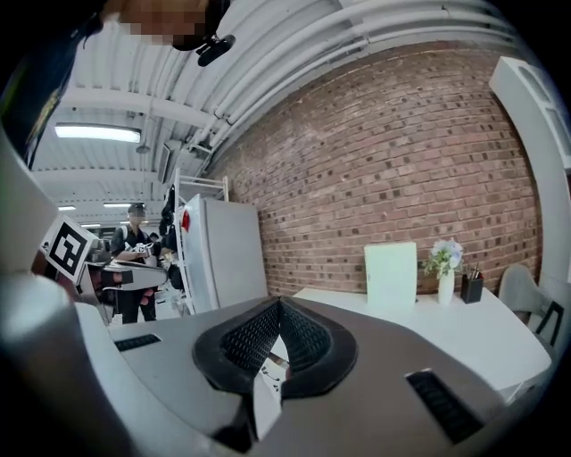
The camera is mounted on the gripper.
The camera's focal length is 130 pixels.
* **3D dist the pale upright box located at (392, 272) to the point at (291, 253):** 728 mm.
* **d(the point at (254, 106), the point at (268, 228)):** 1220 mm.
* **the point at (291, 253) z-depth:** 1094 mm.
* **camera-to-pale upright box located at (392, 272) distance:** 527 mm.
